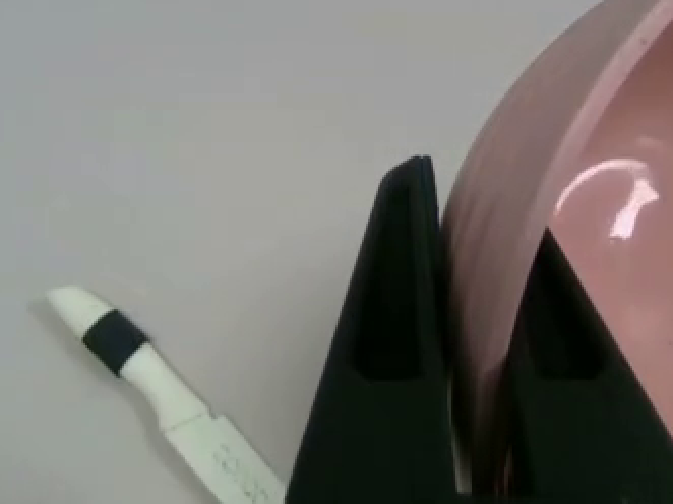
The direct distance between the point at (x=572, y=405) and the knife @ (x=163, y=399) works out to 257 millimetres.
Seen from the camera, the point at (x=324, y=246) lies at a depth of 376 millimetres.
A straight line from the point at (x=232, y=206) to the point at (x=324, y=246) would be 57 millimetres long.
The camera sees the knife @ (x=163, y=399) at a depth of 302 millimetres.
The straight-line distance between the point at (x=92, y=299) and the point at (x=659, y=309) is 255 millimetres.
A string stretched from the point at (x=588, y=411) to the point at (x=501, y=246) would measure 22 millimetres.
